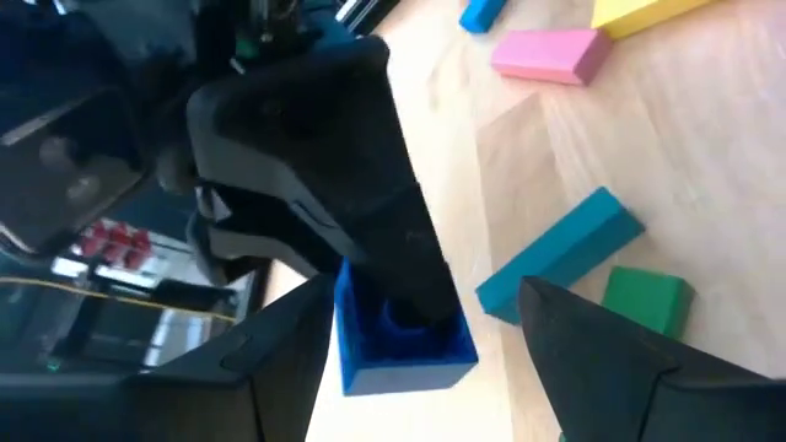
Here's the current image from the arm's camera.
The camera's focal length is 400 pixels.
Q1. If a plate must go to the right of both the teal bar at (559, 251) and the blue block at (399, 341) in the image, which one must it go beside, the blue block at (399, 341) or the teal bar at (559, 251)?
[A] the blue block
[B] the teal bar
A1. [B] the teal bar

Q2. To centre the teal bar at (559, 251) by trimming the frame, which side should I trim, right or left?
[A] right
[B] left
A2. [B] left

